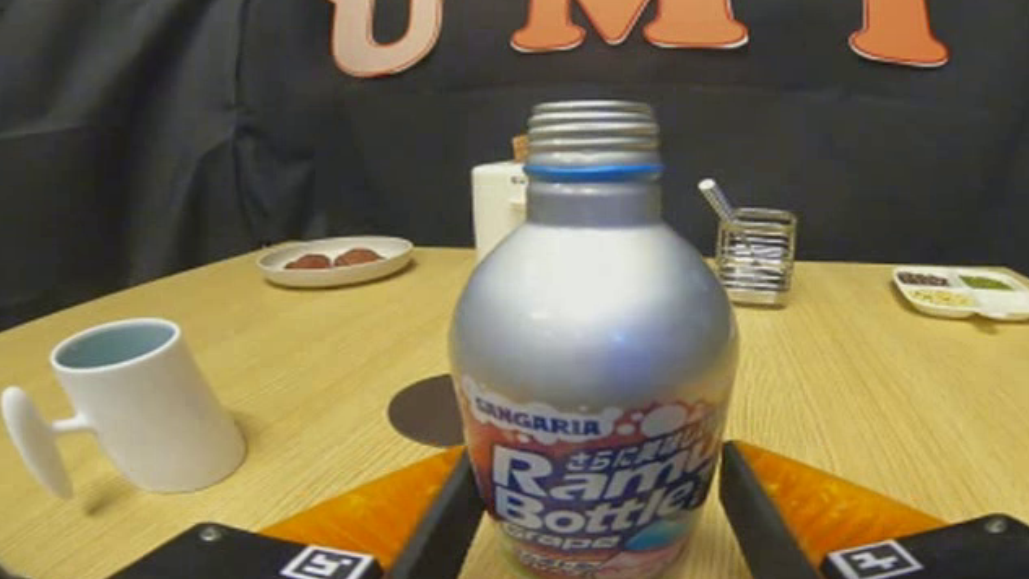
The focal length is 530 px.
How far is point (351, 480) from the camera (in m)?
0.210
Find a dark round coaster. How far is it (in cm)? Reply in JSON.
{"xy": [423, 410], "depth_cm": 27.6}
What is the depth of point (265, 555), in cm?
6.9
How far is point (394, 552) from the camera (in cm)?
9.0
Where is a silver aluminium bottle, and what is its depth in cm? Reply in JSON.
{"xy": [592, 347], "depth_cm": 9.9}
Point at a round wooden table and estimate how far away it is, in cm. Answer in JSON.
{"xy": [995, 430], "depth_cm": 22.7}
